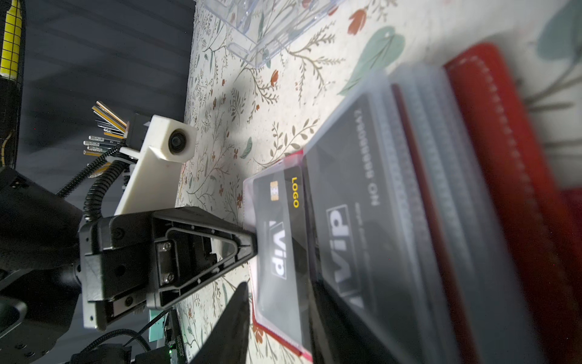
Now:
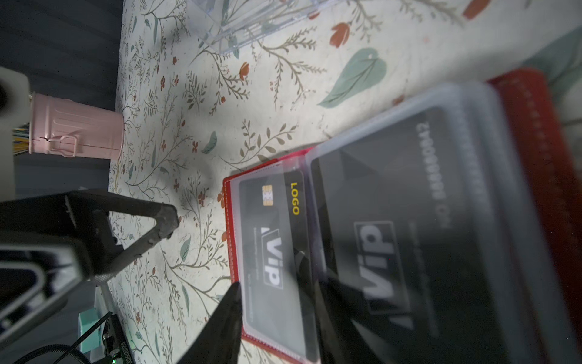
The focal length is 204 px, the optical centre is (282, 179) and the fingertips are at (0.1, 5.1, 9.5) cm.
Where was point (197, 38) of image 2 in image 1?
[240, 59]
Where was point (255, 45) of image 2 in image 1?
[283, 53]
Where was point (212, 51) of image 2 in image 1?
[250, 67]
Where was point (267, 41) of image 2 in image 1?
[293, 46]
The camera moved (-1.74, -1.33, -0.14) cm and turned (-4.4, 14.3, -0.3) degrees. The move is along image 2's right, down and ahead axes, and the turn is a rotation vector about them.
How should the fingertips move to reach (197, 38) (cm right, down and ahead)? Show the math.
Same point in image 1: (240, 59)
Lens distortion: small
Corrected for the turn = (240, 59) rotated by (4.4, -14.3, 0.3) degrees = (180, 24)
Shift in x = 180 − 197 = -17 px
Pixels from centre = 180 − 282 = -102 px
Depth = (focal length × move right − pixels from centre × move ahead) / shift = (204 × (-1.74) − (-102) × (-0.14)) / (-17) = (-354.96 − 14.28) / (-17) = -369.24 / (-17) = 21.7 cm
Right of the camera ≈ -9.0 cm
Down from the camera ≈ -13.9 cm
From the fingertips = (right, down, depth) − fingertips = (-9.0, -13.9, 21.7) − (0.1, 5.1, 9.5) = (-9.1, -19.0, 12.2) cm
Would the fingertips close on that exact spot? no
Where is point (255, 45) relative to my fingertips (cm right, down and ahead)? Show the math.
Same point in image 1: (283, 53)
Lens distortion: small
Corrected for the turn = (283, 53) rotated by (4.4, -14.3, 0.3) degrees = (230, 26)
Shift in x = 230 − 255 = -25 px
Pixels from centre = 230 − 282 = -52 px
Depth = (focal length × move right − pixels from centre × move ahead) / shift = (204 × (-1.74) − (-52) × (-0.14)) / (-25) = (-354.96 − 7.28) / (-25) = -362.24 / (-25) = 14.5 cm
Right of the camera ≈ -1.9 cm
Down from the camera ≈ -8.8 cm
From the fingertips = (right, down, depth) − fingertips = (-1.9, -8.8, 14.5) − (0.1, 5.1, 9.5) = (-2.0, -13.9, 5.0) cm
Would the fingertips close on that exact spot? no
